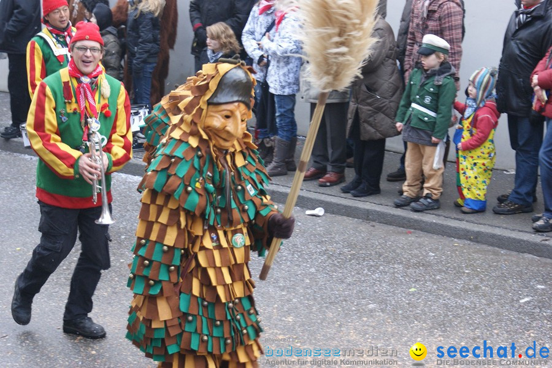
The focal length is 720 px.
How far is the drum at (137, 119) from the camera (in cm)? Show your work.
Edges: (133, 109), (135, 132)
Actual span ≈ 27.7 cm
Span in pixels = √((135 - 133)² + (132 - 109)²) = 23 px
Distance = focal length × actual span / span in pixels = 720 × 27.7 / 23 = 867.1 cm
